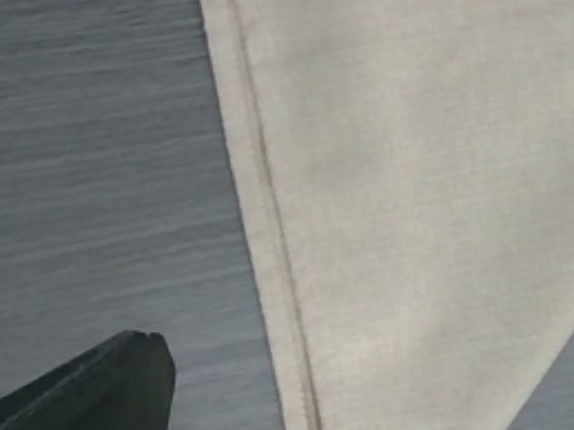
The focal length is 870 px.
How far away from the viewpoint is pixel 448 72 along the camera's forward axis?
321 millimetres

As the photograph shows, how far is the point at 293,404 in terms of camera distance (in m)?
0.334

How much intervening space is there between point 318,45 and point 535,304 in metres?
0.131

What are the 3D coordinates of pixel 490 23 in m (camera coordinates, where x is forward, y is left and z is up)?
(0.320, -0.076, 0.072)

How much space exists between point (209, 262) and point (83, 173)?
0.175 ft

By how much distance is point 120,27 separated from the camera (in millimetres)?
315

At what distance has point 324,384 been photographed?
333 millimetres

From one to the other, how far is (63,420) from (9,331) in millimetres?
228

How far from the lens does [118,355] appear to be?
0.434 ft

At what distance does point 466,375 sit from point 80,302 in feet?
0.484

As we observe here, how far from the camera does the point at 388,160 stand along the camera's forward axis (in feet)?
1.063

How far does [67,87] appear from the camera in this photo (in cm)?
31.7

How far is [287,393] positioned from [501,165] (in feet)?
0.393

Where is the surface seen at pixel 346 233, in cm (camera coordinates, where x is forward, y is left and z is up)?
(32.6, -2.3, -0.7)

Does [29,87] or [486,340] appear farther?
[486,340]

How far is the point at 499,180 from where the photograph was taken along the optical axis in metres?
0.328

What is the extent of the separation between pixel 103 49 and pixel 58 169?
1.74 inches

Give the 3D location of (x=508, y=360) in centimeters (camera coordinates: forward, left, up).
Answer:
(33.9, -8.8, -5.8)

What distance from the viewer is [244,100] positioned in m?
0.320
